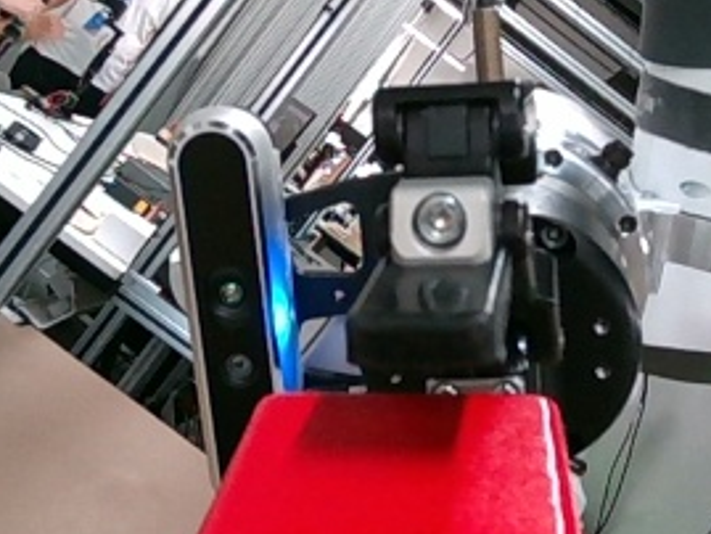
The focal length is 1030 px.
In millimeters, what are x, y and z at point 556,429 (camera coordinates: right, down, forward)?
(31, 24, 153)

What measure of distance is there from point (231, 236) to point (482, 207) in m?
0.05

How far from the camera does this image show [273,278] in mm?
187

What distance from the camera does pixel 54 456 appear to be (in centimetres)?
107.5

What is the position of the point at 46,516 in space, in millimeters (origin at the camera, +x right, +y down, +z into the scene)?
(-273, 222, 952)

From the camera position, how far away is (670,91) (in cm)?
37.8

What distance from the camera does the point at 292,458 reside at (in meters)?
0.15

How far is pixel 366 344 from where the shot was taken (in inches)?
5.79

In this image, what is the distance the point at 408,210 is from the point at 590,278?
132 millimetres

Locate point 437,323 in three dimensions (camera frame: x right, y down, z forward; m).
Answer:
(0.012, 0.008, 0.143)

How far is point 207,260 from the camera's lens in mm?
187

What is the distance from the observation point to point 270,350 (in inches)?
7.39

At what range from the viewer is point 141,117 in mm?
1234

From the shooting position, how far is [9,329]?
1.31 meters
